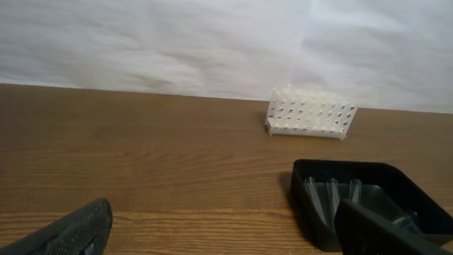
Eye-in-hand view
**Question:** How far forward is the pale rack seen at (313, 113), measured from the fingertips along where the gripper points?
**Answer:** 38 cm

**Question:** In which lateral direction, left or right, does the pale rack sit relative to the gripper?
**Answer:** right

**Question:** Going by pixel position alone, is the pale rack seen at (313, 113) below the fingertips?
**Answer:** no

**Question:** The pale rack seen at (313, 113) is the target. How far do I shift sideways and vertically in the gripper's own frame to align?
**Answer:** right: 18 cm, then down: 11 cm

